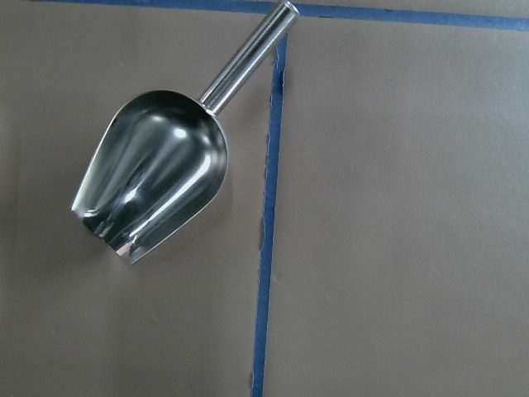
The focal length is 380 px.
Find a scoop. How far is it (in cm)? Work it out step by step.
Position in the image: (154, 169)
Edge pixels: (90, 230), (279, 41)
Apparent size = √((279 - 90)² + (230 - 41)²) = 267 px
Real size ≈ 21.3 cm
Distance from the camera = focal length × real size / apparent size = 380 × 21.3 / 267 = 30.3 cm
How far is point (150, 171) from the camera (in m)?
0.30
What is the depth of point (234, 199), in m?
0.33
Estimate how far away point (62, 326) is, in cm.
33.8
